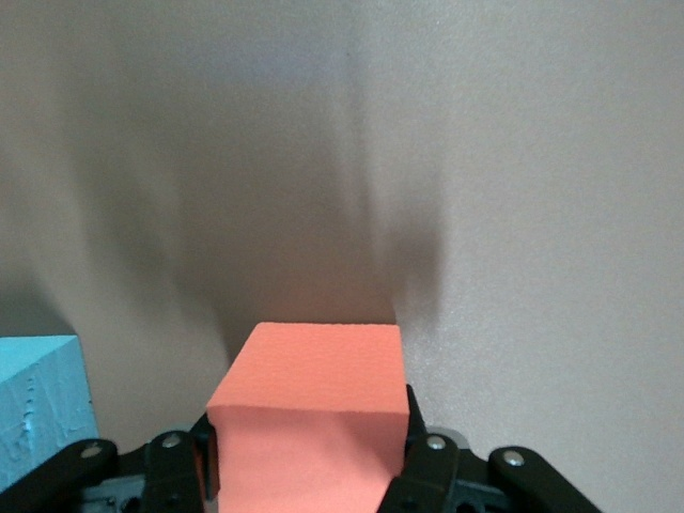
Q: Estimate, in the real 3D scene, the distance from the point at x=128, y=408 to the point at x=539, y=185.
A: 20.1 cm
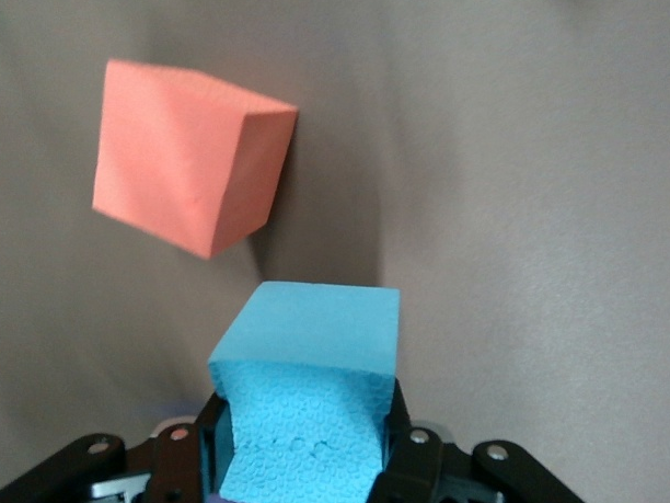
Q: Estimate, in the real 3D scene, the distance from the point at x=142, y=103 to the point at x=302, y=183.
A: 8.3 cm
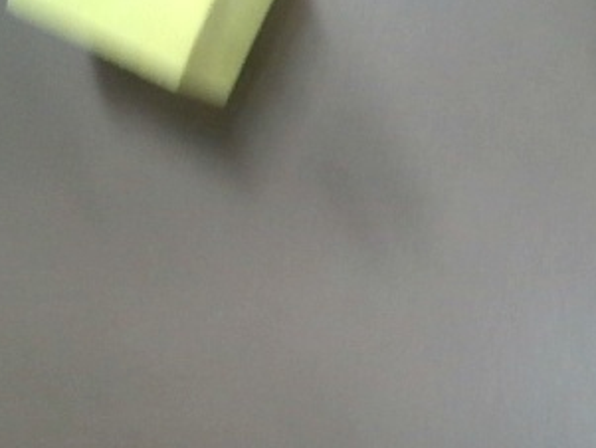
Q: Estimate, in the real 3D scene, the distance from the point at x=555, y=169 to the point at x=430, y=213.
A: 4.9 cm
